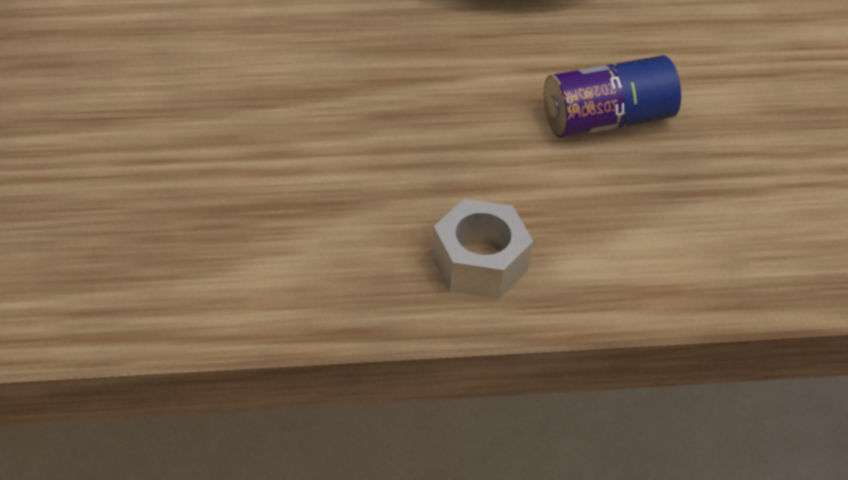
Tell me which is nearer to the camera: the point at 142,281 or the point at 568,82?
the point at 142,281

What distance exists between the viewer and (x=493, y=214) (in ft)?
1.910

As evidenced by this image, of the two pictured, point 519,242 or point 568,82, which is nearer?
point 519,242

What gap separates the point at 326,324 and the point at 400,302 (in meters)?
0.029

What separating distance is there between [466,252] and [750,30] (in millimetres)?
200

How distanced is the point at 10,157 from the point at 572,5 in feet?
0.827

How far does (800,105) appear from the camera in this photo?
2.157 ft

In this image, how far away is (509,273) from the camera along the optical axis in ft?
1.876

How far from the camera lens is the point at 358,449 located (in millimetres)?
1258

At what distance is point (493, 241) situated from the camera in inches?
23.32

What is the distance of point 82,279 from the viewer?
571mm

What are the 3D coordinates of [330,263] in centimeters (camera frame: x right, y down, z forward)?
(-3.5, 0.9, 58.4)

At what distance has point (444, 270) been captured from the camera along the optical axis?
0.578 metres

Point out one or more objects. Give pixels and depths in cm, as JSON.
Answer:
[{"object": "nut", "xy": [486, 230], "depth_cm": 58.9}]

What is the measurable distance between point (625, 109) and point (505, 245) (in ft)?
0.271

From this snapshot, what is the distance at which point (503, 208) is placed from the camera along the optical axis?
0.584m

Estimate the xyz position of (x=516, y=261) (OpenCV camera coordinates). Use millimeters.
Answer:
(34, 8, 571)
